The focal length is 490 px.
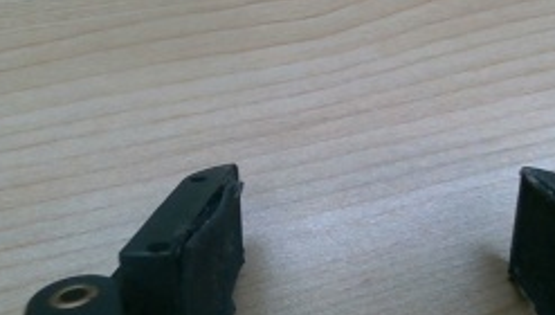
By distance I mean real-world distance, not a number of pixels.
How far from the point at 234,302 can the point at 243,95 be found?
0.056 m

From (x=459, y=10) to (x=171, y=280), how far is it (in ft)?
0.397

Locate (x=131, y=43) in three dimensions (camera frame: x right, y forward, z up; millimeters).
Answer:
(-41, 146, 32)

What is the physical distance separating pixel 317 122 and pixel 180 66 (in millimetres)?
43

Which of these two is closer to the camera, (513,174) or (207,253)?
(207,253)

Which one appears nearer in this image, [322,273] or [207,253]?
[207,253]

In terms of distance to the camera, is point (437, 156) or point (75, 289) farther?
point (437, 156)

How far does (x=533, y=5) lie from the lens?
5.64 inches

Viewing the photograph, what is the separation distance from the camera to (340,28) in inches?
5.67

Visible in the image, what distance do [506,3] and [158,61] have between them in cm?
10.5

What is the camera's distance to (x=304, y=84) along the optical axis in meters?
0.134

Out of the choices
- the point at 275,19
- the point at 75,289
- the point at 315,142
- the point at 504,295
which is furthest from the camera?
the point at 275,19

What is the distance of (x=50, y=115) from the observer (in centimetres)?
13.4

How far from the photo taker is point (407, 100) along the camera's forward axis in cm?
12.8

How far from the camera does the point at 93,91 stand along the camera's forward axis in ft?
0.452

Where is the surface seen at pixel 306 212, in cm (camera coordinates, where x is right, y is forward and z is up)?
(0.7, 11.3, -1.3)

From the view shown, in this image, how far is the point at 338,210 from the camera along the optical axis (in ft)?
0.369

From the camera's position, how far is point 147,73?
0.458ft

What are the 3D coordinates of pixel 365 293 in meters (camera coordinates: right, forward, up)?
(0.019, 0.102, -0.029)

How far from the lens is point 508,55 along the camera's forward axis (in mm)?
133

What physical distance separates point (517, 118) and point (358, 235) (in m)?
0.054

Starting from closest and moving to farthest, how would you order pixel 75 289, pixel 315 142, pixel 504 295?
pixel 75 289 < pixel 504 295 < pixel 315 142
